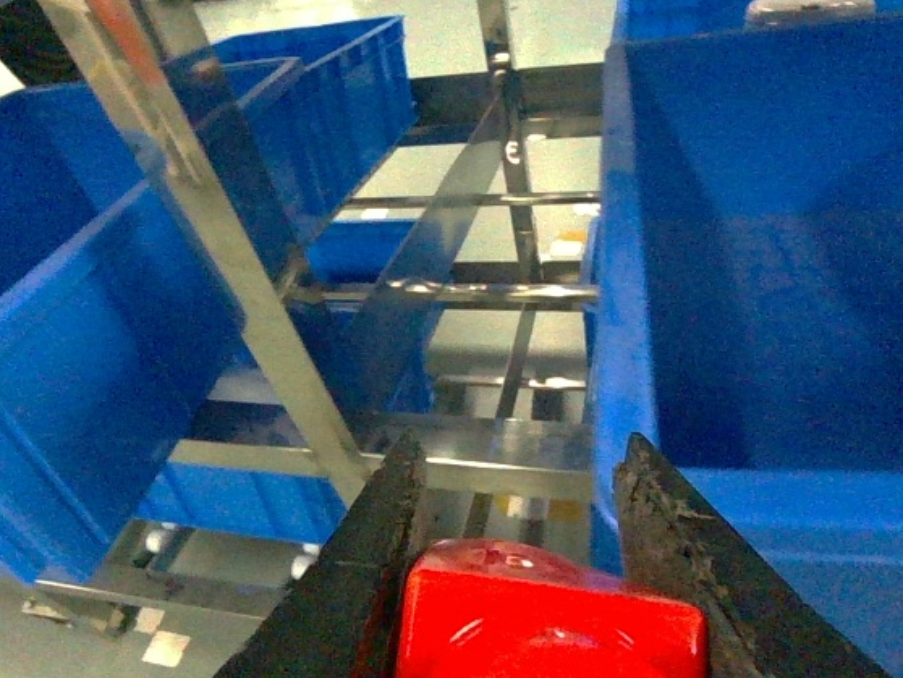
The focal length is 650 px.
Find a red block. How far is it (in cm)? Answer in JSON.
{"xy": [547, 620], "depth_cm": 6.8}
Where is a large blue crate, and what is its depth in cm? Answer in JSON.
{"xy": [790, 225], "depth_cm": 57.3}
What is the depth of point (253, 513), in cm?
83.9
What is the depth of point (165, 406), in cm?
45.5
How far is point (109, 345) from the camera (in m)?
0.397
